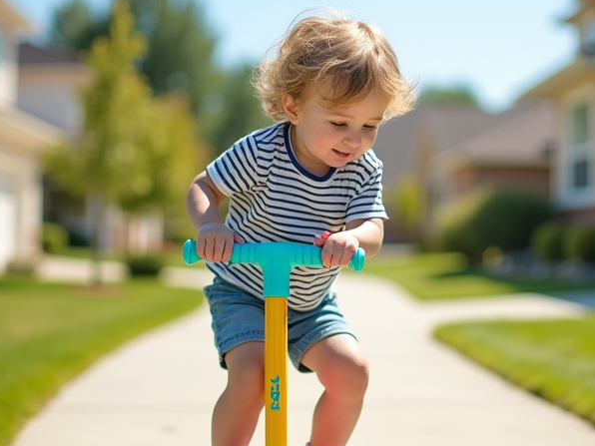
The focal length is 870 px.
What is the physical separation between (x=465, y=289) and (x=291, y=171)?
11679 mm

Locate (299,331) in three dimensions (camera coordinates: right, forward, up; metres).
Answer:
(0.01, 2.96, -0.37)

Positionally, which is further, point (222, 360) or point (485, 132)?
point (485, 132)

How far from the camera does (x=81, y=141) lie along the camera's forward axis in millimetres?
16074

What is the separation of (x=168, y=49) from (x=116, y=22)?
3270cm

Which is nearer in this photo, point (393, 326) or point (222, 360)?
point (222, 360)

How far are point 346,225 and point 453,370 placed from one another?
3.88 m

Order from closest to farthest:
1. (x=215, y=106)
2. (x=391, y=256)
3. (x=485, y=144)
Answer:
(x=485, y=144)
(x=391, y=256)
(x=215, y=106)

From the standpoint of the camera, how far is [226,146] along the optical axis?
4764 cm

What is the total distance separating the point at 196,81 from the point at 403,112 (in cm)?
4586

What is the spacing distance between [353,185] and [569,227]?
532 inches

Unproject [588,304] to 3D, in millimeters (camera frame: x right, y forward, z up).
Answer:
(3583, 10541, -1007)

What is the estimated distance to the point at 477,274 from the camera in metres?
17.3

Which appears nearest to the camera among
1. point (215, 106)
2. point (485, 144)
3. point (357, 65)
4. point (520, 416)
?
point (357, 65)

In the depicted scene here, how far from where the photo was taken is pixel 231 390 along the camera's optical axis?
2759mm

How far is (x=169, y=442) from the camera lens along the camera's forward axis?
421 centimetres

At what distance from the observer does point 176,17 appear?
47.8m

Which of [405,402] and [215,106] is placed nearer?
[405,402]

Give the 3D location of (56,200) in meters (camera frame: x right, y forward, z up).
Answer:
(-8.38, 30.45, 0.80)

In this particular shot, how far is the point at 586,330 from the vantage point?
7.68 metres

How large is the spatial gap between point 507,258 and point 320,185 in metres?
16.5

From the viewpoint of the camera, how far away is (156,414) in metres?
4.90

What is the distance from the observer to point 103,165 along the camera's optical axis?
15528mm
